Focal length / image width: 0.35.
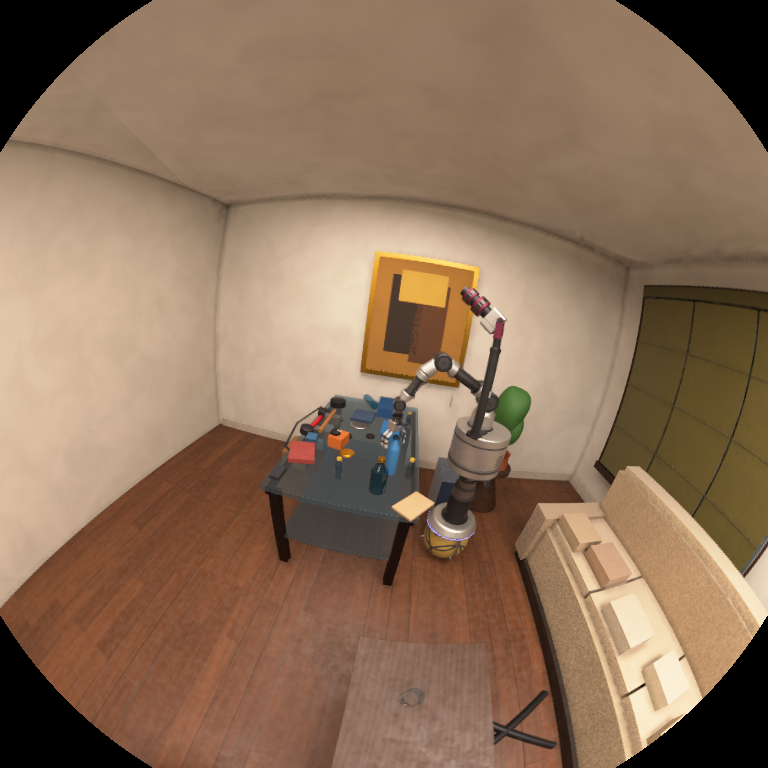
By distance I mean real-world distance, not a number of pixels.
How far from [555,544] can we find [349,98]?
287.0 cm

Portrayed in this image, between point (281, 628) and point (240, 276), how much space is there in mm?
3203

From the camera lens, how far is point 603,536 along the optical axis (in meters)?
1.255

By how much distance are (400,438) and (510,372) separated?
160.4cm

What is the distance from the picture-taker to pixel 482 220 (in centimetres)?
217.6

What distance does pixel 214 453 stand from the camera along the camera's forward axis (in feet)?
8.221

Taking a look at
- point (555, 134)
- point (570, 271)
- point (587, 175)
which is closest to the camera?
point (555, 134)

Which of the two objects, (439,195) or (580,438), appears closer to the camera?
(439,195)

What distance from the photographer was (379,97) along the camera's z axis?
77.3 cm

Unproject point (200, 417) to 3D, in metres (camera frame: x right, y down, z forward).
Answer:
(-2.198, 0.401, 2.706)

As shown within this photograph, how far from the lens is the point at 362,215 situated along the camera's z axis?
2.289 metres

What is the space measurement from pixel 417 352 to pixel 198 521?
97.42 inches

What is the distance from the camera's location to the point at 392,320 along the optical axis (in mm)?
2507

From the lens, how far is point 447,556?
1.623 metres

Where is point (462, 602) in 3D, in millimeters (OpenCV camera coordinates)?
(523, 1457, 1334)

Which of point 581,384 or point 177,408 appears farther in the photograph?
point 581,384

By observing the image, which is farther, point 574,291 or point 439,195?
point 574,291

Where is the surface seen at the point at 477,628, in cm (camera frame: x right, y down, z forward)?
(58.5, 152.9, 112.5)

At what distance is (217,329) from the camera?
2.775 metres

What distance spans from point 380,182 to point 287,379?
2194 mm

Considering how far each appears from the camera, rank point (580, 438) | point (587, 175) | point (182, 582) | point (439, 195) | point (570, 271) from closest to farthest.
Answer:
point (587, 175) < point (182, 582) < point (439, 195) < point (570, 271) < point (580, 438)

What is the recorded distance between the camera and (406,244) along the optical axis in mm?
2335

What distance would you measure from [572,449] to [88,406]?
4.896 meters
